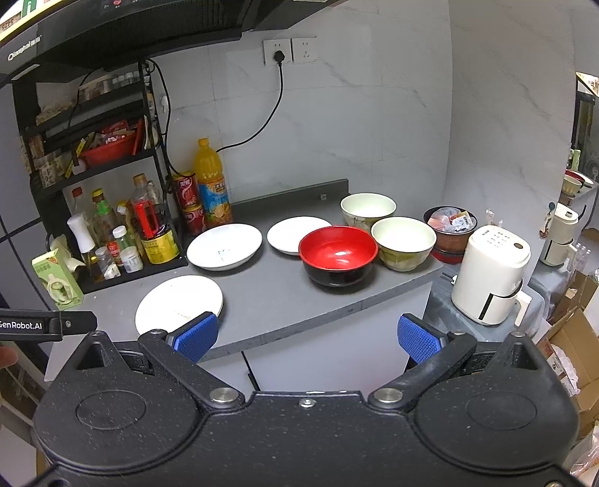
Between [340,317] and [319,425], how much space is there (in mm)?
493

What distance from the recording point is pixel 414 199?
1.141 meters

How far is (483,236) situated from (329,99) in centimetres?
63.7

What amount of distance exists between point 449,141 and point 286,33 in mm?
835

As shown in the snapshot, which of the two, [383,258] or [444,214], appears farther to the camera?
[444,214]

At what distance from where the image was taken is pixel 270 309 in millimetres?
521

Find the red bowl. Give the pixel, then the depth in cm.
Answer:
(339, 255), 61.2 cm

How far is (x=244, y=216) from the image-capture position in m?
0.864

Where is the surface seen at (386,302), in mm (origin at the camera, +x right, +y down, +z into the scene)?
(169, 116, 567)

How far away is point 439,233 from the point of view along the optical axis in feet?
3.088

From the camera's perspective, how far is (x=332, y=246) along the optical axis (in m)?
0.619

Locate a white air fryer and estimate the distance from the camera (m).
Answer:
[490, 274], 0.627 m

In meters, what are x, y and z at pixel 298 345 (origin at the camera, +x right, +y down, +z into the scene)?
(-0.017, 0.194, 0.530)

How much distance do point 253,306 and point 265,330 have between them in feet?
0.237

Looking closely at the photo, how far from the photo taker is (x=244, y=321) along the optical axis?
49.7 centimetres

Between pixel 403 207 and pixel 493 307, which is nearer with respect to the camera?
pixel 493 307

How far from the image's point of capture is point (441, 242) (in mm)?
951

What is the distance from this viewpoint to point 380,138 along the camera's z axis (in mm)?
930

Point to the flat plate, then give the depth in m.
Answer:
(180, 304), 0.536 m

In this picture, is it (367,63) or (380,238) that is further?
(367,63)
